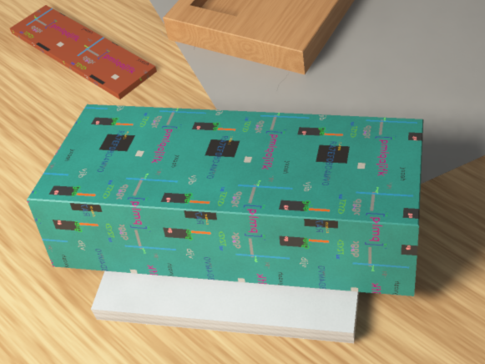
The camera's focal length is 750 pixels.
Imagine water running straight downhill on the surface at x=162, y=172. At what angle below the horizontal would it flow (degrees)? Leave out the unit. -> 9
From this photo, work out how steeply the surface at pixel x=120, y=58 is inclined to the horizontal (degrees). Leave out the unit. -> 0
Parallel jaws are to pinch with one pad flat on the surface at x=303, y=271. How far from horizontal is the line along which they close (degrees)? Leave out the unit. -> 9
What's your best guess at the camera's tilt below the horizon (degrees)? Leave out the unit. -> 49
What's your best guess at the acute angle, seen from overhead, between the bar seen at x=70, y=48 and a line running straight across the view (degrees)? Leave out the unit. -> 43
